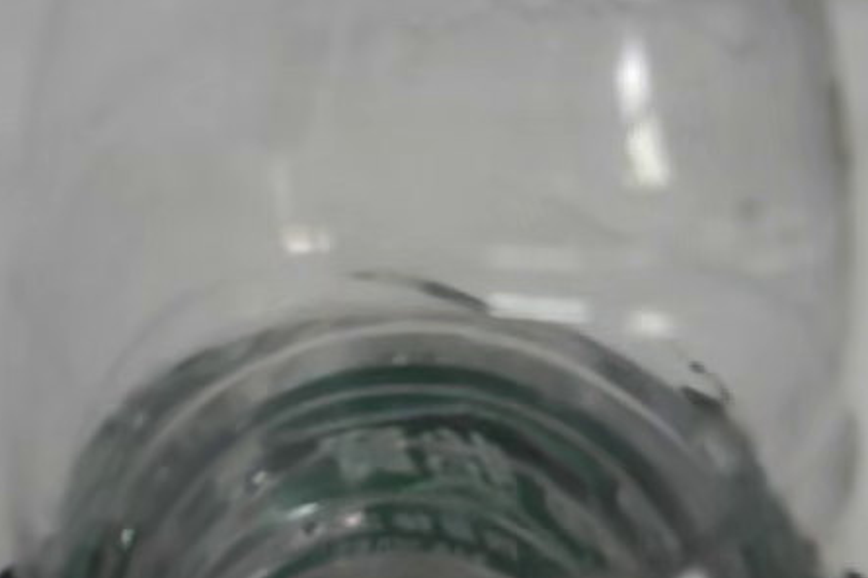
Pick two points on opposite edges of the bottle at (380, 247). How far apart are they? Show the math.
Real span ≈ 25.5 cm
Endpoints: (18, 247), (847, 247)
Span in pixels = 847 - 18 = 829 px
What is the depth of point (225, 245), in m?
0.299
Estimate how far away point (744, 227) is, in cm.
30.7
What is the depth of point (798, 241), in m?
0.299
